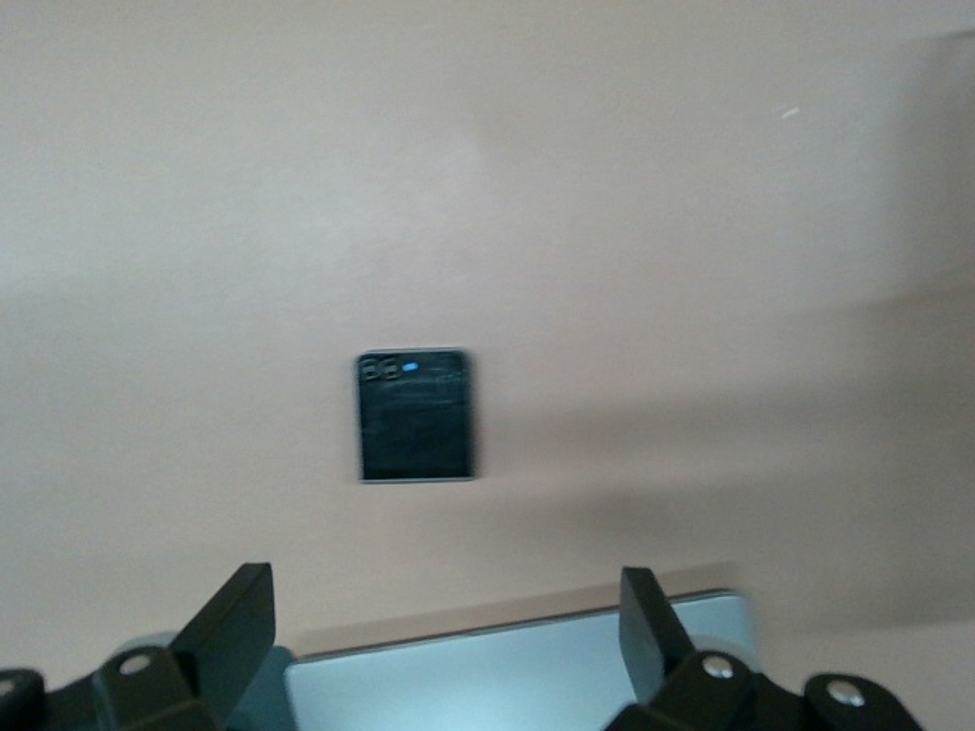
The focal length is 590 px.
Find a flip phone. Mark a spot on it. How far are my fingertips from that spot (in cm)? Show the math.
Where the fingertips would meet: at (452, 582), depth: about 16.4 cm
Flip phone: at (415, 416), depth: about 36.9 cm
Forward = object depth - fingertip depth = 36.9 - 16.4 = 20.5 cm
Right of the fingertips: about -3.7 cm
Down from the fingertips: about -2.9 cm
Straight-line distance = sqrt(forward^2 + right^2 + down^2) = sqrt(20.5^2 + (-3.7)^2 + (-2.9)^2) = 21.0 cm
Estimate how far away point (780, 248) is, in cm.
36.0
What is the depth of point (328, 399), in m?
0.38
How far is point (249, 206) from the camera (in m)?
0.37
